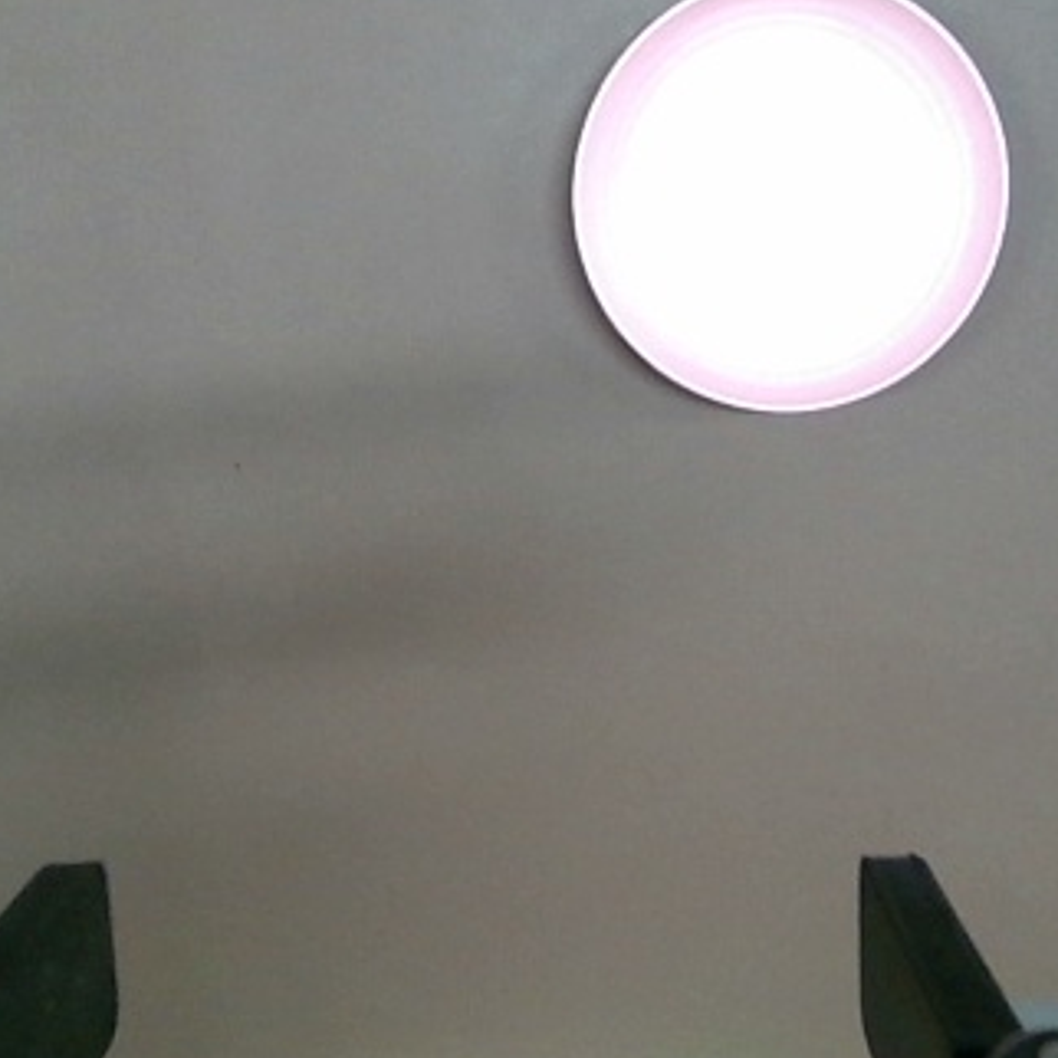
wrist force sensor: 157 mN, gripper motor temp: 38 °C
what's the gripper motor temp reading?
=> 38 °C
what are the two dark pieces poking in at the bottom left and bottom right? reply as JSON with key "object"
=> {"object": "gripper fingers"}
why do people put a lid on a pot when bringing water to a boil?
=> The lid traps heat and steam, so the water boils faster.
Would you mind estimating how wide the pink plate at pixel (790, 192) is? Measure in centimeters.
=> 20.1 cm.
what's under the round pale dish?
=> The round pale dish is on a plain grey surface.
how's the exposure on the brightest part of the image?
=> Overexposed, blown out to white
